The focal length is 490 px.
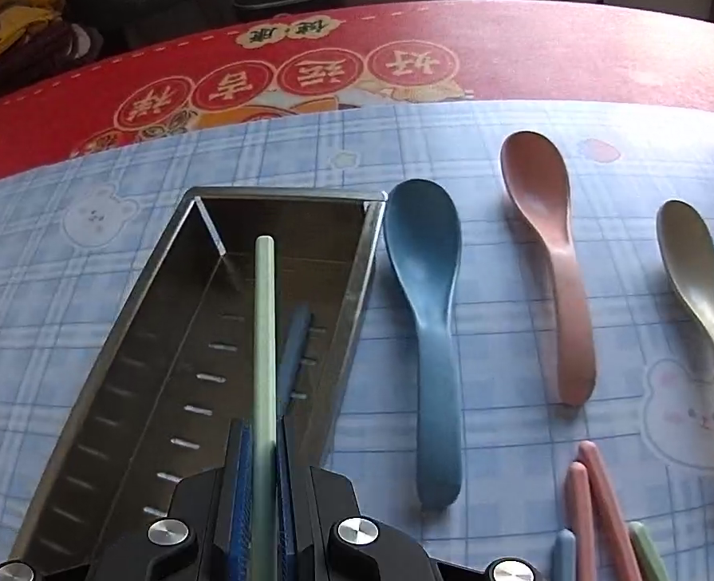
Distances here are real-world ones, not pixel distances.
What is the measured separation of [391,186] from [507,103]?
0.12m

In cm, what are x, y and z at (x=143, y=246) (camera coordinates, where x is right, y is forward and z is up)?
(-12.2, 26.5, 2.7)

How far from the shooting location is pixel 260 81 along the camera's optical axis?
1.208 feet

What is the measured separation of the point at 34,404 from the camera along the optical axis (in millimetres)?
206

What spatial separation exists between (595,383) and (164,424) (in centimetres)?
18.0

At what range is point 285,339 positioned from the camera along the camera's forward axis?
0.700 ft

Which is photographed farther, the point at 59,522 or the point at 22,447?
the point at 22,447

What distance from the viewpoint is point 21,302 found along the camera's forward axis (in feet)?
0.82

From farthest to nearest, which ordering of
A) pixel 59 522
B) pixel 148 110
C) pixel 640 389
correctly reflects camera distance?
pixel 148 110
pixel 640 389
pixel 59 522

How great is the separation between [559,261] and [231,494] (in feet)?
0.56

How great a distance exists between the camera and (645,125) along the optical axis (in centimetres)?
28.8

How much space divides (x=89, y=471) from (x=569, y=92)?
1.213 feet

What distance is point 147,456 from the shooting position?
0.18 meters

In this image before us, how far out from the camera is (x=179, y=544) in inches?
2.72

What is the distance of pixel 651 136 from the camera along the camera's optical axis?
281mm

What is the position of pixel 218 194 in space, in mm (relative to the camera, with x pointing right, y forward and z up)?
(-63, 222, 46)

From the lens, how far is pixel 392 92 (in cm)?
33.2

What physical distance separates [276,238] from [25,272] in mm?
177

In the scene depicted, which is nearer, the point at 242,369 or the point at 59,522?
the point at 59,522

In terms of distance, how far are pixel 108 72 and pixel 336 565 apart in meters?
0.53

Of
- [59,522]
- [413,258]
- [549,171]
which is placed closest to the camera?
[59,522]

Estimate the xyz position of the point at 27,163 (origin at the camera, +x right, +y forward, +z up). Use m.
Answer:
(-0.285, 0.356, 0.120)

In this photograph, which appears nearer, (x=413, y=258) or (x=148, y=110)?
(x=413, y=258)
